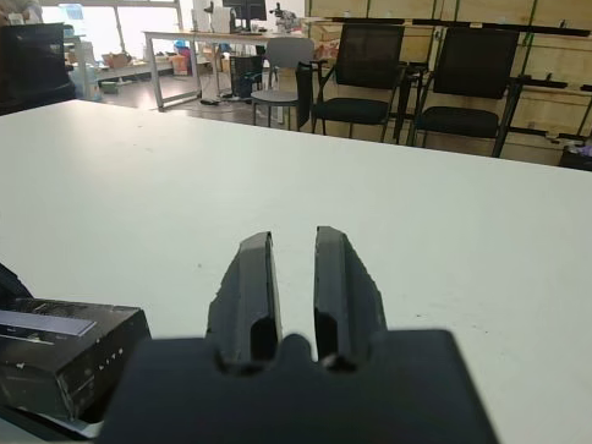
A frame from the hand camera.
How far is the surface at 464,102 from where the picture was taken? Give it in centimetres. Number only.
241.7
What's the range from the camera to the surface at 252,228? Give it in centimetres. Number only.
37.5
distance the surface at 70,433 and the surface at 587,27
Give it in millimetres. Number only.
2890
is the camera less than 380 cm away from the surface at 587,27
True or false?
True
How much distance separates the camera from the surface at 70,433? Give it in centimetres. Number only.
16.6
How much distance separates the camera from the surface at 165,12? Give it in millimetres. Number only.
4779
